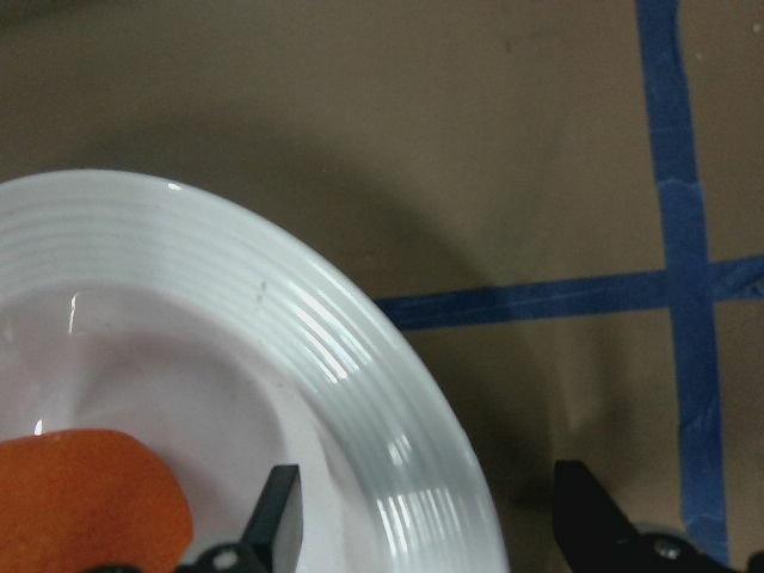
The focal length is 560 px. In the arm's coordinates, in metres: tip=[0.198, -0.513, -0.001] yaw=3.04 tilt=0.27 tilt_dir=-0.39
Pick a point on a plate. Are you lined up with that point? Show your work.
Plate: pixel (168, 319)
Where the gripper would land: (425, 486)
Gap right in the picture ≈ -0.067 m
Gap up in the picture ≈ 0.050 m
Picture right, in the arm's axes = (cos(yaw), sin(yaw)) = (cos(3.04), sin(3.04)) = (-0.995, 0.101)
Picture up, in the arm's axes = (-sin(yaw), cos(yaw)) = (-0.101, -0.995)
Move = gap right * picture right + gap up * picture up = -0.067 * (-0.995, 0.101) + 0.050 * (-0.101, -0.995) = (0.062, -0.057) m
New position = tip + move = (0.198, -0.513) + (0.062, -0.057) = (0.260, -0.570) m
Distance to move = sqrt(0.062^2 + (-0.057)^2) = 0.084 m
Lined up (within 0.02 m)? 0.084 >= 0.02, so no
